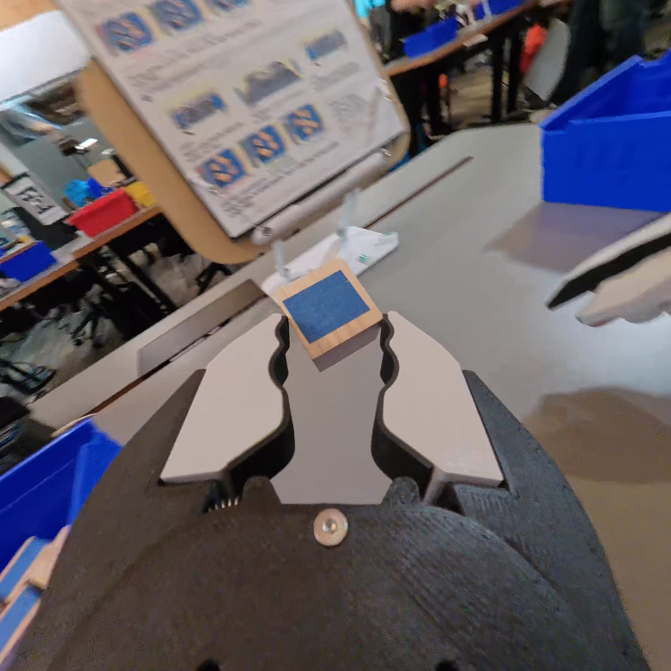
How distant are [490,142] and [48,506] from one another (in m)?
0.943

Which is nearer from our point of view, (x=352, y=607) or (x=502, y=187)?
(x=352, y=607)

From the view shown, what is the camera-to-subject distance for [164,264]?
11.379ft

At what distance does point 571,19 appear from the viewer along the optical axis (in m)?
2.013

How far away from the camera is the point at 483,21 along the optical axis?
6.308ft

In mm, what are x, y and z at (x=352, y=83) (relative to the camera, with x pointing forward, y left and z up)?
(354, -21, 317)

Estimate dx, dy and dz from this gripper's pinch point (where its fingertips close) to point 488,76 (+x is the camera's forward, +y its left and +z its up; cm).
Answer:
(387.6, -218.0, 369.8)

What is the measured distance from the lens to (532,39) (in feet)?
10.744

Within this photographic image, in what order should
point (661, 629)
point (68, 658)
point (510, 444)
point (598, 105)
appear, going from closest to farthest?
1. point (68, 658)
2. point (510, 444)
3. point (661, 629)
4. point (598, 105)

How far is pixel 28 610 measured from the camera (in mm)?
216

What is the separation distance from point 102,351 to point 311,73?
109.00 inches

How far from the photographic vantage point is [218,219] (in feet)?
1.037

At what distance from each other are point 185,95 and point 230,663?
1.375ft

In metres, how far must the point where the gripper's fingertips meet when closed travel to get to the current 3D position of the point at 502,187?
0.508

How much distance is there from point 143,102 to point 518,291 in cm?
44.4

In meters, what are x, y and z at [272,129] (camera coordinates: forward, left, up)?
(0.326, 0.073, 0.239)

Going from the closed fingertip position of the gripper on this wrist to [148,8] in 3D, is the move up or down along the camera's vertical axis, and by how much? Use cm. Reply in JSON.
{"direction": "up", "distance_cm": 32.1}

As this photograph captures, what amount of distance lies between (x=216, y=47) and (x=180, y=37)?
3.5 centimetres

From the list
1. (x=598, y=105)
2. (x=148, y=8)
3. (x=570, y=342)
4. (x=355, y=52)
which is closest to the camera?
(x=570, y=342)

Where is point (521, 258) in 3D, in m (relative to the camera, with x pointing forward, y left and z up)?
(0.351, -0.232, 0.097)

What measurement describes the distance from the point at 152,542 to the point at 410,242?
1.601 ft

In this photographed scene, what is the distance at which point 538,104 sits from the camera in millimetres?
2589

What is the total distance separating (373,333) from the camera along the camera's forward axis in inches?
5.47

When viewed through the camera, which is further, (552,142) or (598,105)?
(598,105)

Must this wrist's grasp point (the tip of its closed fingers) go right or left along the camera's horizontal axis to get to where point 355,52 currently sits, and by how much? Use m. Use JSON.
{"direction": "right", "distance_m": 0.027}

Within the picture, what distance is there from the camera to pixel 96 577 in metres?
0.047

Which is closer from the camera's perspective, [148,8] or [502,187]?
[148,8]
